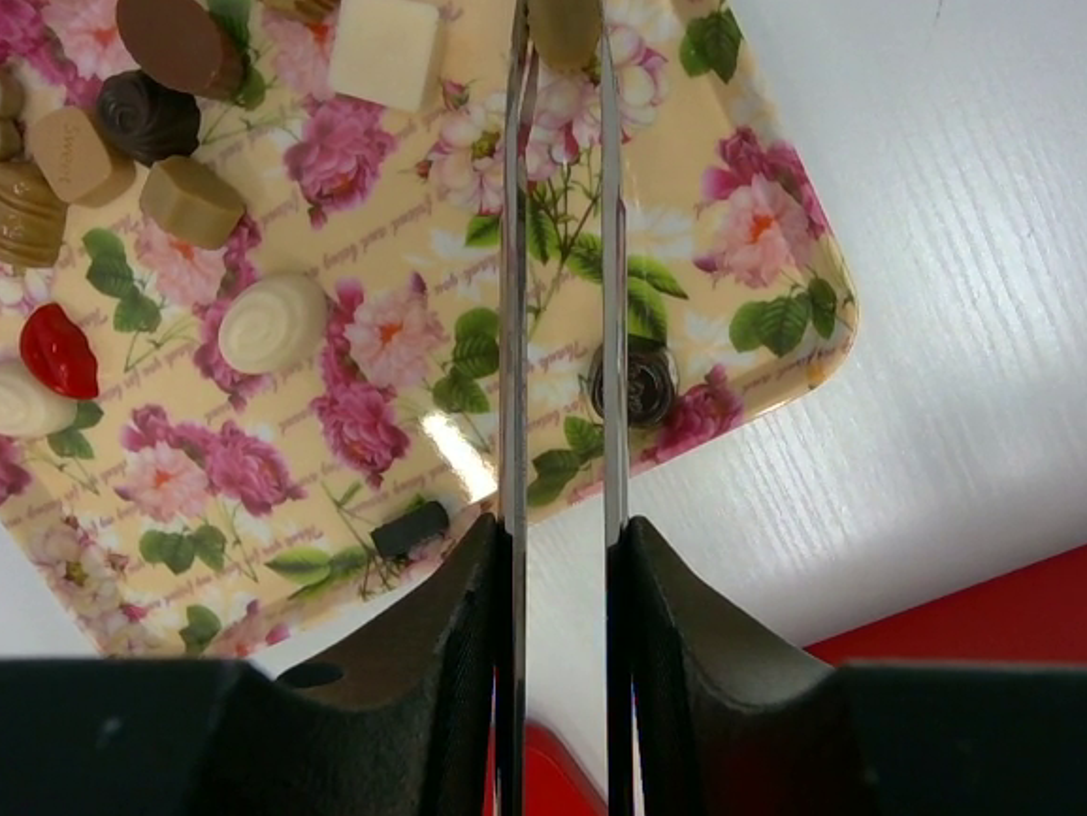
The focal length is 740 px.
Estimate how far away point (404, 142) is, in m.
0.218
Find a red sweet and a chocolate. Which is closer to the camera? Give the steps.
Red sweet: pixel (57, 355), depth ~ 24.5 cm
Chocolate: pixel (149, 119), depth ~ 21.2 cm
Depths: 21.2 < 24.5
Closer: chocolate
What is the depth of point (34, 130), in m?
0.226
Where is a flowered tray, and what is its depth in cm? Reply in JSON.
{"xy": [198, 517], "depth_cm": 26.8}
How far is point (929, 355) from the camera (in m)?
0.219
